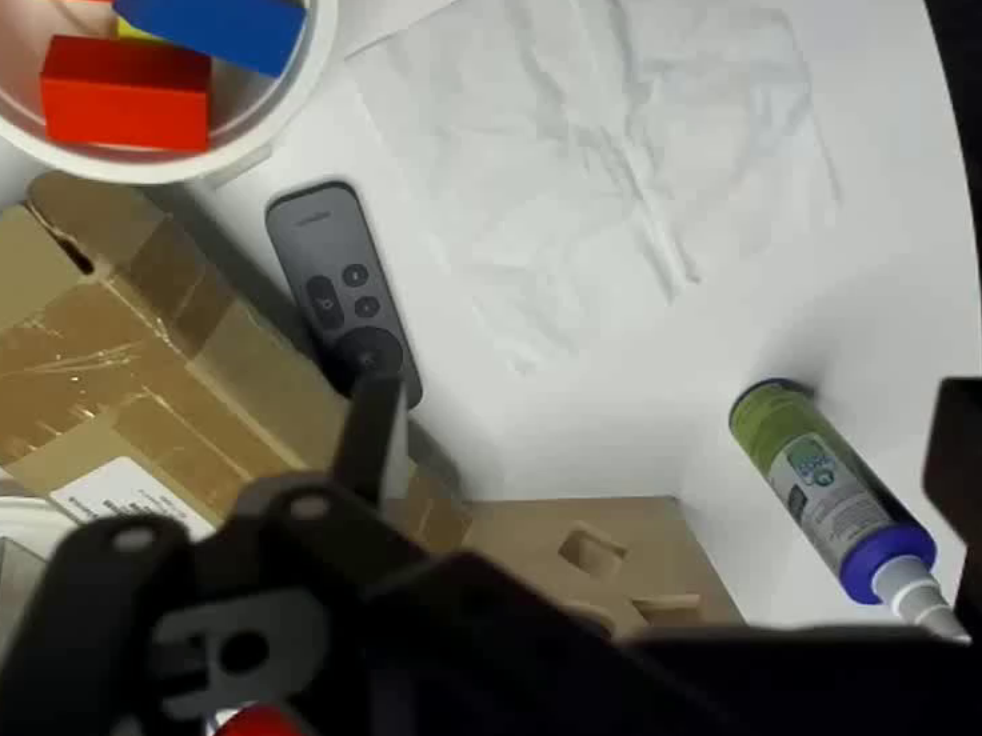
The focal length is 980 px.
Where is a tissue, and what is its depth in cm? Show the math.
Location: (605, 111)
Edges: (420, 233), (794, 35)
Size in the image = √((794 − 420)² + (233 − 35)²) = 423 px
True size ≈ 21.2 cm
Depth = focal length × true size ÷ size in the image = 980 × 21.2 ÷ 423 = 49.1 cm
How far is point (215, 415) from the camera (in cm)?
44.0
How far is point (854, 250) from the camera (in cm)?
55.8
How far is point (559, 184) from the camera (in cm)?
50.2
